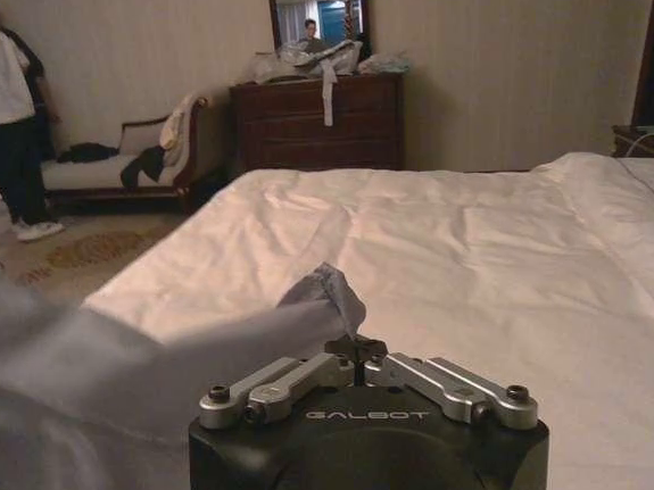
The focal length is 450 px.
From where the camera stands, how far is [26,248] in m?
3.05

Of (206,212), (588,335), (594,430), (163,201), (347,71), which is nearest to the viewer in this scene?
(594,430)

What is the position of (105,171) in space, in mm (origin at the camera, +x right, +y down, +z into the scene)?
(-1641, -548, 3290)

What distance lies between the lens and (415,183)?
4.795 feet

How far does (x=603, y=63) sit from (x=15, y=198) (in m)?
4.25

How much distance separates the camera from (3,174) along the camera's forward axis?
3070 mm

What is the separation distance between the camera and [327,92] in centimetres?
291.7

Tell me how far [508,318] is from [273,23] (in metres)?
3.19

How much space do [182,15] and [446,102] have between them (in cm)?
213.9

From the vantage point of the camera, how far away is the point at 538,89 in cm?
319.3

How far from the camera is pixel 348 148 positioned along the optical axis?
3088 millimetres

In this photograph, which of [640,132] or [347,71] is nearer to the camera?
[640,132]

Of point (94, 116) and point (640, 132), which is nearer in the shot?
point (640, 132)

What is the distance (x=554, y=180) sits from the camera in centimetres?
143.5

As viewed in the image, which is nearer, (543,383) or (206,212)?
(543,383)

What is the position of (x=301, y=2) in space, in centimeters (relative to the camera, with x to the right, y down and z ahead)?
(-18.0, -175.3, 320.1)

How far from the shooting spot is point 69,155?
3853 mm

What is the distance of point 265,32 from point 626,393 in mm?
3452

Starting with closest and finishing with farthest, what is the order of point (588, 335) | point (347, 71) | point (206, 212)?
1. point (588, 335)
2. point (206, 212)
3. point (347, 71)

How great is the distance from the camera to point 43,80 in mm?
3852

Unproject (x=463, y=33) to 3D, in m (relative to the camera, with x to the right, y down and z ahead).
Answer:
(0.970, -1.505, 3.137)

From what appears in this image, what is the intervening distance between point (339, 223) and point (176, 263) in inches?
16.49

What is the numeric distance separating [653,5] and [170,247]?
336.8 cm
